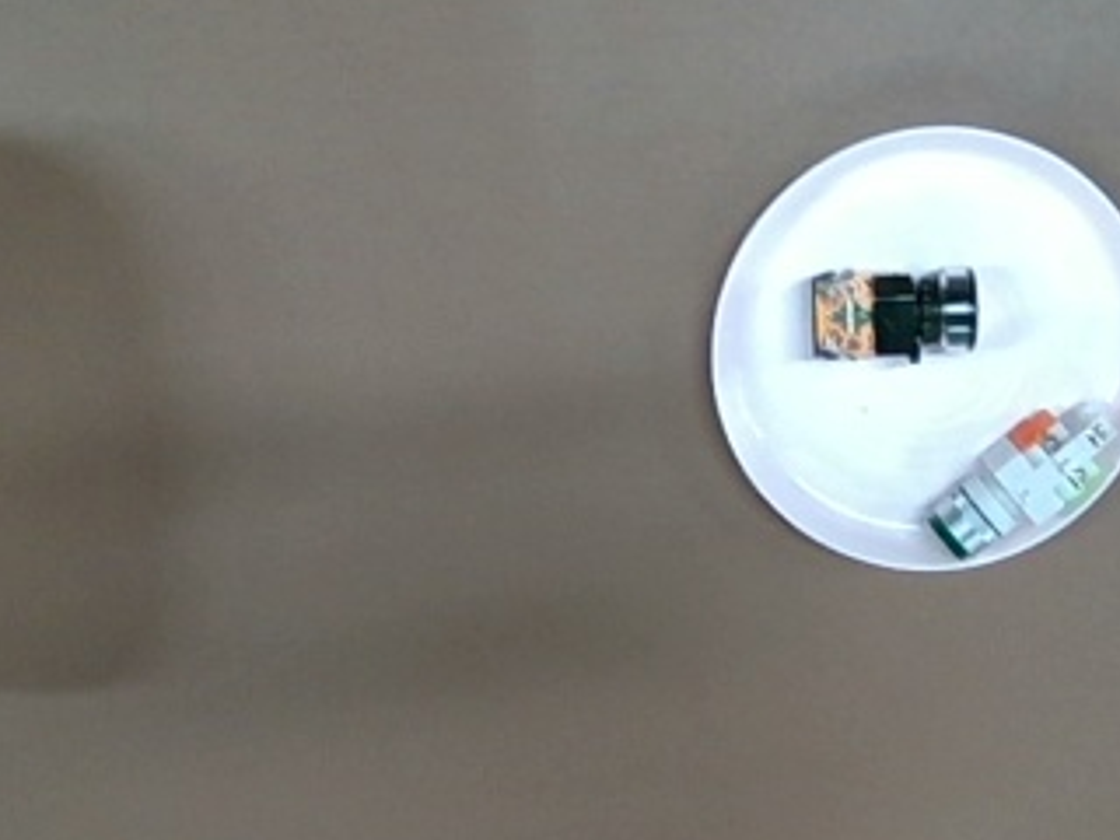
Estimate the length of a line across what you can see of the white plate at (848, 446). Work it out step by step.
Physical span ~ 18.5 cm
Edges: (936, 127), (936, 568)
Span in pixels = 568 - 127 = 441 px
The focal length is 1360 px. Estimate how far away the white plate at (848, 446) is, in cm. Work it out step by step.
Depth = focal length * physical span / span in pixels = 1360 * 18.5 / 441 = 57.1 cm
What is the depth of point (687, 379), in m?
0.590
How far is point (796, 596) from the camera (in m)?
0.610
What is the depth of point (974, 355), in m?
0.575
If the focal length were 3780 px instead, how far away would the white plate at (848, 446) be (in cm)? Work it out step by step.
Depth = focal length * physical span / span in pixels = 3780 * 18.5 / 441 = 158.6 cm
